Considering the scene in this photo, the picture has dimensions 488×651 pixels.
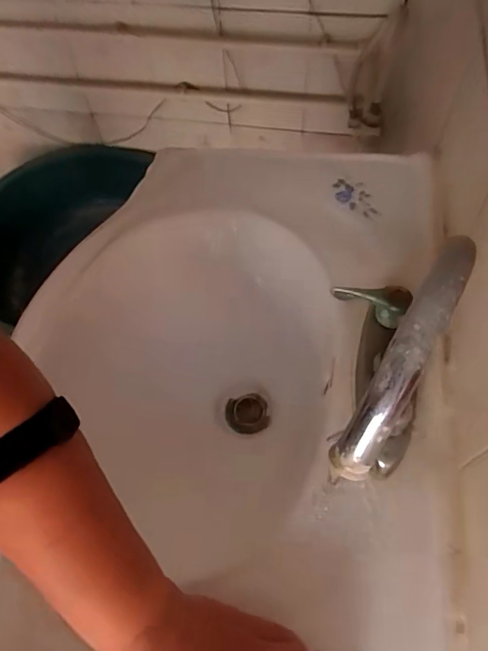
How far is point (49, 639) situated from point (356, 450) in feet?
1.026

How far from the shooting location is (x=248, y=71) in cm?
120.3

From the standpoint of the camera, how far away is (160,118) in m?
1.405

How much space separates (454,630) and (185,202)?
1.580 ft

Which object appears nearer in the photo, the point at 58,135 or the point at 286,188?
the point at 286,188

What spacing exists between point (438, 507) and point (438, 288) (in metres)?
0.230

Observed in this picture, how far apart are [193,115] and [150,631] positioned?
4.361ft

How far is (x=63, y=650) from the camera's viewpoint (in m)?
0.360

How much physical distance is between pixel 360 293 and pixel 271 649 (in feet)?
0.904

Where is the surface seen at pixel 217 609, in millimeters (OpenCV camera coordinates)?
(-17, 188, 316)

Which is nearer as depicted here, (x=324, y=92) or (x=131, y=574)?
(x=131, y=574)

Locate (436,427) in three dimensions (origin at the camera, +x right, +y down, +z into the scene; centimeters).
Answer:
(15.9, 8.4, 39.7)

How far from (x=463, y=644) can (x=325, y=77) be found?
1.148 m

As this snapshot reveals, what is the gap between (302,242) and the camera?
53.7cm

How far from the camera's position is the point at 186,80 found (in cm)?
125.5

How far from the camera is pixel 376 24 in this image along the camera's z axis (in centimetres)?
106.0

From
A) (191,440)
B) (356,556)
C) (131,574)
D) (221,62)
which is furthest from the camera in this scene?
(221,62)

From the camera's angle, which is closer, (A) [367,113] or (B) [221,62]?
(A) [367,113]

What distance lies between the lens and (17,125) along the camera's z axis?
1.491 m

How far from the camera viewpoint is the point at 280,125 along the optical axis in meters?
1.330

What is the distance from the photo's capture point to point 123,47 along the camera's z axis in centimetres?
117.6

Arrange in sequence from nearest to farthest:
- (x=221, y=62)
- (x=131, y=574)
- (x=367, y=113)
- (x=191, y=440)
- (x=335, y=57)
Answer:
(x=131, y=574)
(x=191, y=440)
(x=367, y=113)
(x=335, y=57)
(x=221, y=62)

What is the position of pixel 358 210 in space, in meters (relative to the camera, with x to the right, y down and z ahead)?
(0.127, -0.127, 0.544)
